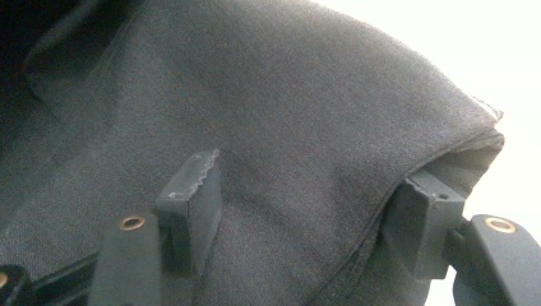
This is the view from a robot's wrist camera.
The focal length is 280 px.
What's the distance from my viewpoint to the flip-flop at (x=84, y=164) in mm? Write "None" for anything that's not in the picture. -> None
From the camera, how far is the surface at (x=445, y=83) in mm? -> 97 mm
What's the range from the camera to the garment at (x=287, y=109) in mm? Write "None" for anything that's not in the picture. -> 116 mm
